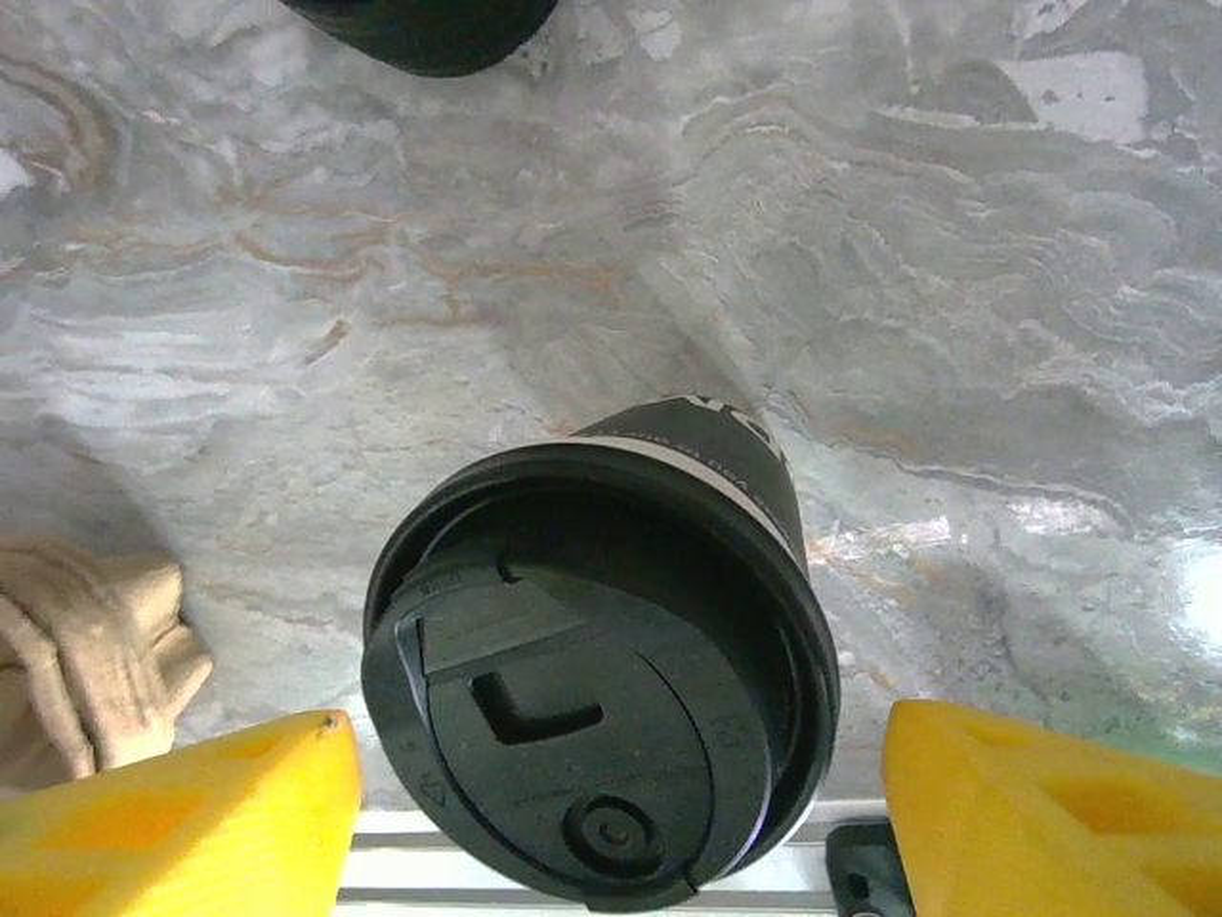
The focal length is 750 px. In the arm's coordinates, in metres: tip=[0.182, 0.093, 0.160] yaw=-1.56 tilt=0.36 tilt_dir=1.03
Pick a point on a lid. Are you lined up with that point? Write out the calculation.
Lid: pixel (592, 707)
Spot straight below the gripper: (658, 669)
Offset right in the image ≈ -0.012 m
Offset up in the image ≈ -0.011 m
Image right, in the arm's axes = (cos(yaw), sin(yaw)) = (cos(-1.56), sin(-1.56)) = (0.011, -1.000)
Image up, in the arm's axes = (-sin(yaw), cos(yaw)) = (1.000, 0.011)
Move = offset right × image right + offset up × image up = -0.012 × (0.011, -1.000) + (-0.011) × (1.000, 0.011) = (-0.011, 0.012) m
New position = tip + move = (0.182, 0.093) + (-0.011, 0.012) = (0.171, 0.105) m
Distance to move = √((-0.011)² + 0.012²) = 0.016 m
Lined up (within 0.02 m)? 0.016 < 0.02, so yes
